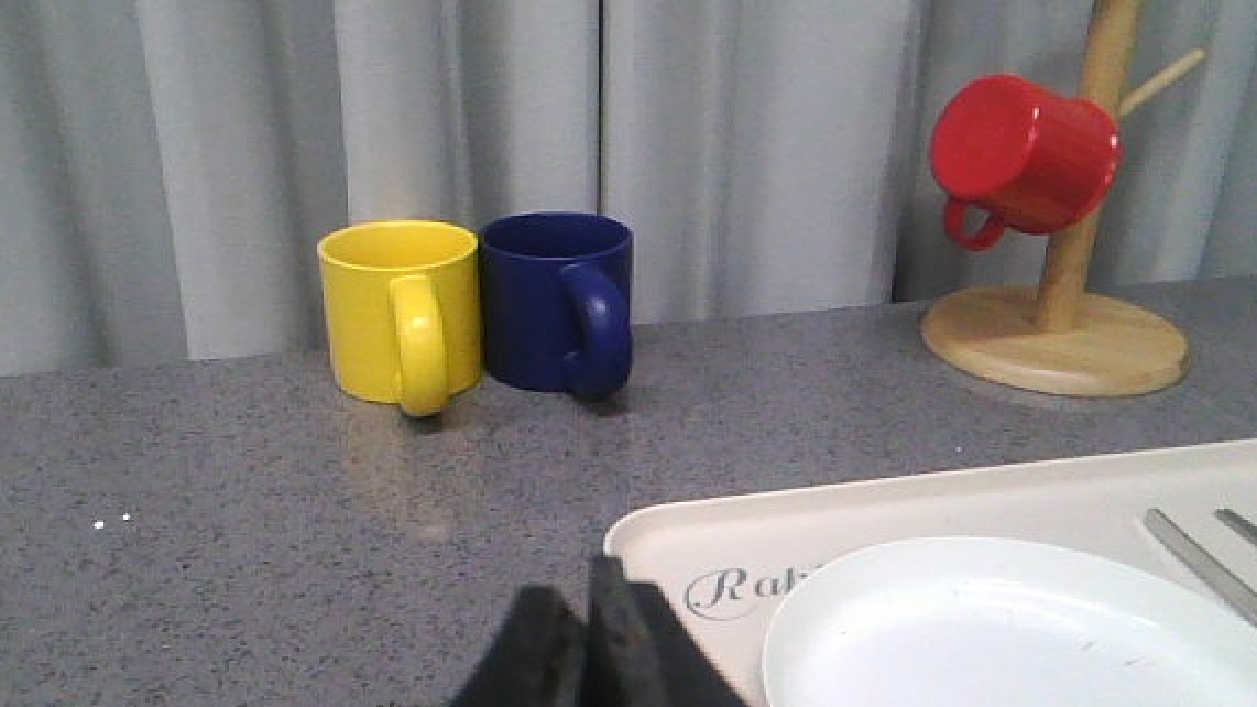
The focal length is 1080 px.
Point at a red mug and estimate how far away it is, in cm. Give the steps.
Location: (1029, 155)
Endpoints: (933, 172), (1116, 135)
Size in the image = √((1116 − 933)² + (172 − 135)²) = 187 px
True size ≈ 9.2 cm
Depth = focal length × true size ÷ size in the image = 1080 × 9.2 ÷ 187 = 53.1 cm
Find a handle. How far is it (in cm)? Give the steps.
Location: (421, 379)
Endpoints: (414, 275), (425, 415)
Size in the image = √((425 − 414)² + (415 − 275)²) = 140 px
True size ≈ 7.4 cm
Depth = focal length × true size ÷ size in the image = 1080 × 7.4 ÷ 140 = 57.1 cm
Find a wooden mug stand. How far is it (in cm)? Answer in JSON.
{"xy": [1057, 338], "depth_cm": 64.7}
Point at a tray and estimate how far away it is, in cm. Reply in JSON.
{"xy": [725, 558], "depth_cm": 46.4}
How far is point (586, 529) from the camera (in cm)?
48.7
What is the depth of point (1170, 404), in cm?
59.0
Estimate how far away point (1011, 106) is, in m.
0.54
